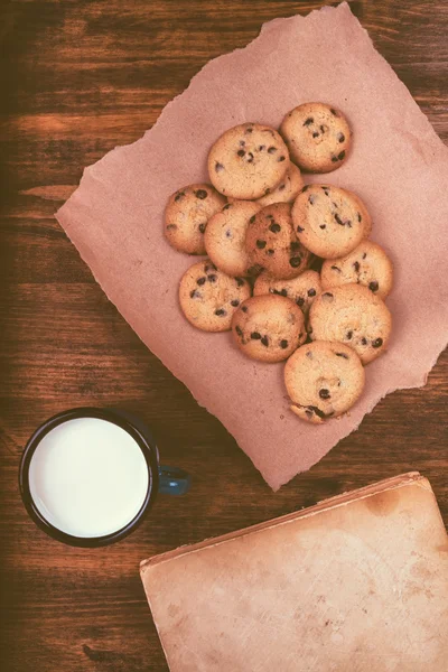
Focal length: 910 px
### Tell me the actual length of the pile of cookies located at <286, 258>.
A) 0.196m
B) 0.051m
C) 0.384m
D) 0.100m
A)

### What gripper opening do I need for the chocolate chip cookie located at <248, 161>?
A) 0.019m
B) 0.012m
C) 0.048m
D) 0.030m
C)

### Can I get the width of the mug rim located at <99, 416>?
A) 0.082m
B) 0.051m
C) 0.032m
A)

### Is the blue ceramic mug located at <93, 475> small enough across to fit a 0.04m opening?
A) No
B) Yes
A)

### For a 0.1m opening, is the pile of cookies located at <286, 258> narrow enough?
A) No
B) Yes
A)

